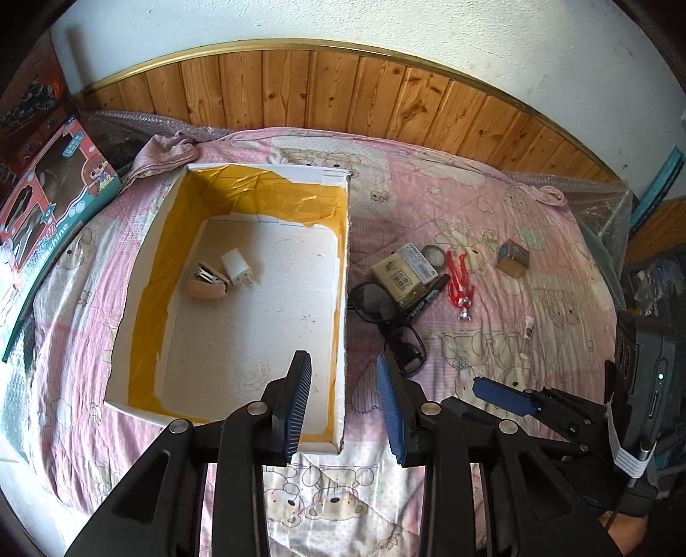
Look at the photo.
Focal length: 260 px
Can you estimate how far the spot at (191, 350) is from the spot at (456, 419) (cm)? Approximately 32.8 centimeters.
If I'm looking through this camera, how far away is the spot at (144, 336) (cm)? Estimated at 24.7 centimeters.
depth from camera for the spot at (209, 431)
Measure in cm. Roughly 6.9 centimeters from the viewpoint.
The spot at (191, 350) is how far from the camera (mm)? That's 297 millimeters.
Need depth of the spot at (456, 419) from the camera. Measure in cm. Its depth is about 7.1 centimeters.
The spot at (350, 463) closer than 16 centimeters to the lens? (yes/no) No
